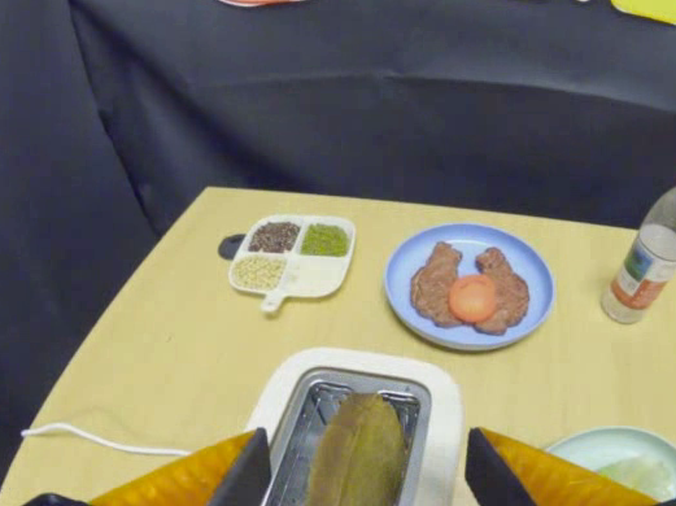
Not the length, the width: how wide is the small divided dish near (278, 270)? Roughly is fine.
About 16 cm
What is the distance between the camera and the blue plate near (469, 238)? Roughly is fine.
About 57 cm
